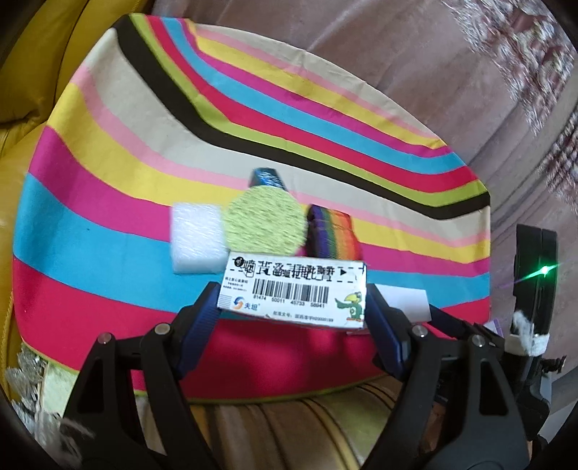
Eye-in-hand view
Is the camera closer to the white foam block near (195,238) than to the rainbow folded strap near (334,231)?
Answer:
Yes.
Distance from camera: which is greater, the blue shiny spool near (267,179) or the small white barcode carton near (292,289)?
Answer:
blue shiny spool
So how far away from us is the round green sponge near (263,220) in this picture? Measure in centimeters. Just the number.
Answer:
20.0
From where this photo was taken, how far away is the striped cloth near (108,235)? Measure in centimeters. Just the number.
Answer:
14.9
Identify the one closer to the camera: the spot at pixel (162,295) or the spot at pixel (357,118).
Answer:
spot at pixel (162,295)
I'm trying to tell which is farther from the camera, the spot at pixel (200,382) or the spot at pixel (443,278).
Answer:
spot at pixel (443,278)
If I'm looking through this camera, how far away is the spot at pixel (185,293)? Measure in centimeters. Just the number.
Answer:
16.0
